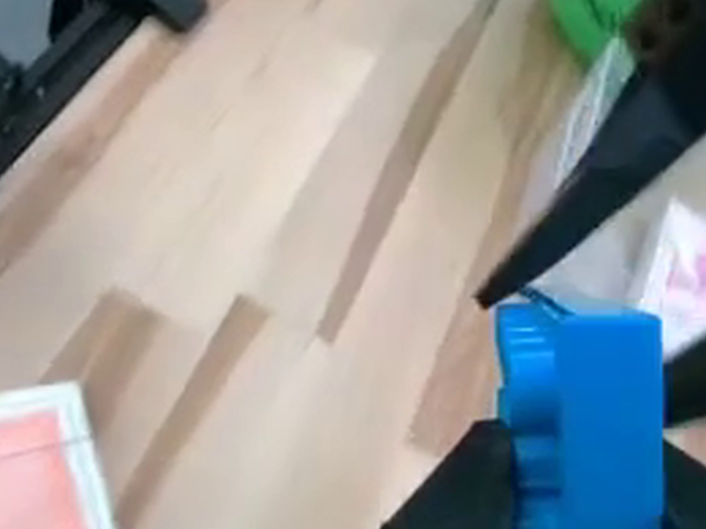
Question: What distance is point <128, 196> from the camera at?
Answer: 15in

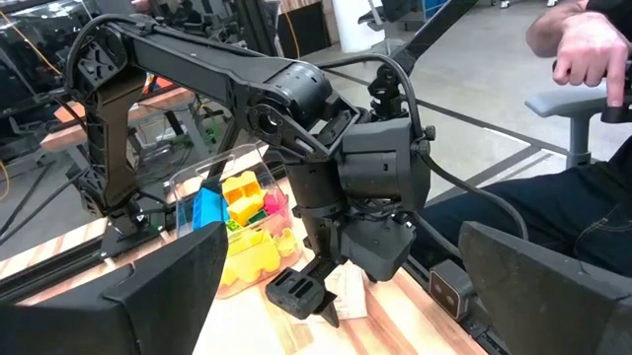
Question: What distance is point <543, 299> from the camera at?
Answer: 3in

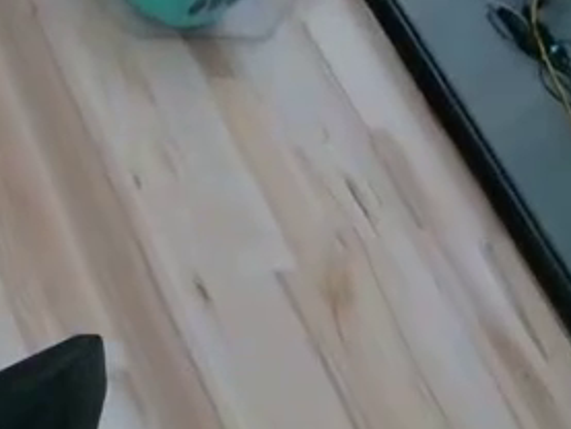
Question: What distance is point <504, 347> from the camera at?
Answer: 19in

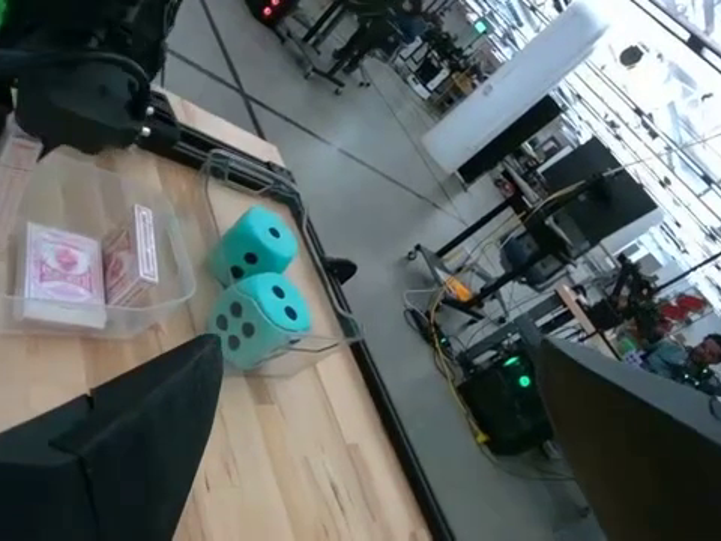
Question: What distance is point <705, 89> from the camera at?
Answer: 169in

